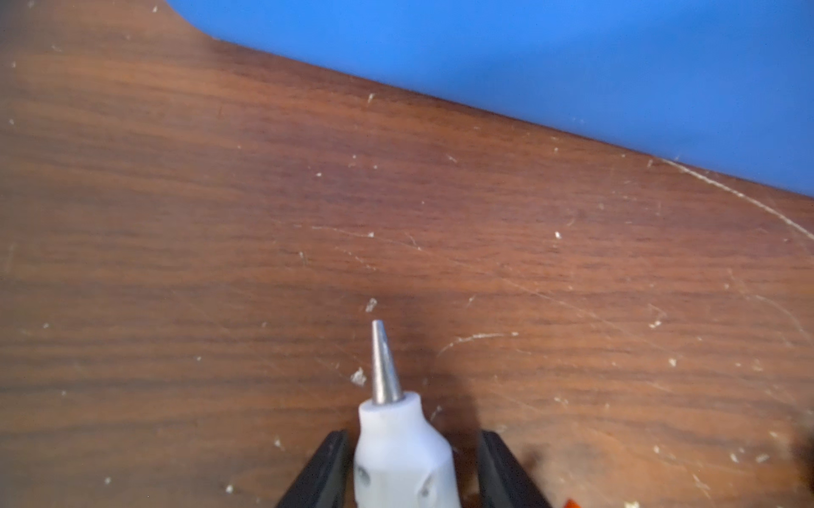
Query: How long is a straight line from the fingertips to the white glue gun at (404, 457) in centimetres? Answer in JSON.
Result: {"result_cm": 1.9}
